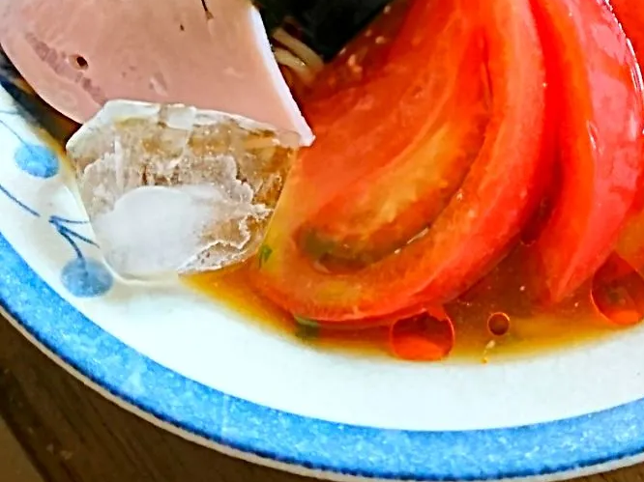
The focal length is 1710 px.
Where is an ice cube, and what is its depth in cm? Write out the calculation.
Pixel: (177, 186)
Endpoints: (78, 182), (279, 191)
Apparent size = sqrt((279 - 78)^2 + (191 - 182)^2) = 201 px
Physical size ≈ 3.0 cm
Distance from the camera = focal length * physical size / apparent size = 1710 * 3.0 / 201 = 25.5 cm
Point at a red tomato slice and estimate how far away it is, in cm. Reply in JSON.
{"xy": [468, 199], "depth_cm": 24.4}
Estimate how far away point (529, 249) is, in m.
0.260
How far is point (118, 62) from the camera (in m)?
0.264
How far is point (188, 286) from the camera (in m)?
0.252
